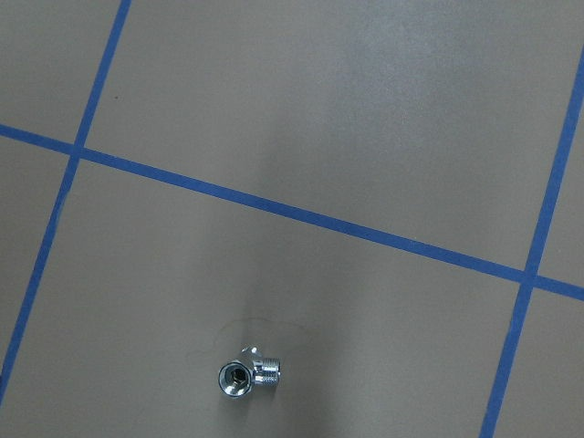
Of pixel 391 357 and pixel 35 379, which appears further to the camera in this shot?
pixel 35 379

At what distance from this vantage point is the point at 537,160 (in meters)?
0.345

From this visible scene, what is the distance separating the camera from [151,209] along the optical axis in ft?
1.225

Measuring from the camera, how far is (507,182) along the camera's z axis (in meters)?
0.346

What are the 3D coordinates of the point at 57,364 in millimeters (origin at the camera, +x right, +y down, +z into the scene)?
(-208, 130, 371)

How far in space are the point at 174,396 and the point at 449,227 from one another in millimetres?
272

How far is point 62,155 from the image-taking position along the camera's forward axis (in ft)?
1.263

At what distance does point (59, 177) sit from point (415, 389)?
36.1 centimetres

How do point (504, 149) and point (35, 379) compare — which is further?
point (35, 379)

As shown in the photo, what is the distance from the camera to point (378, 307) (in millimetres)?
349

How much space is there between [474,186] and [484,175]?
0.50 inches

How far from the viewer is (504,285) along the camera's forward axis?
341mm

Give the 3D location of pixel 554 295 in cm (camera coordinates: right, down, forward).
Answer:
(21.0, 6.2, 33.7)

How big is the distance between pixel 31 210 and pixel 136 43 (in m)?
0.181

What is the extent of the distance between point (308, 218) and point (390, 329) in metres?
0.114

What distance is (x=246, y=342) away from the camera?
0.357 m

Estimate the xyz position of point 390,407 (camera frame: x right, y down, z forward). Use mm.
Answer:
(80, 155, 342)

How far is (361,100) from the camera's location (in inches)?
14.28

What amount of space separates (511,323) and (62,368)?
15.08 inches

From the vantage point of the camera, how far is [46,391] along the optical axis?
370 mm
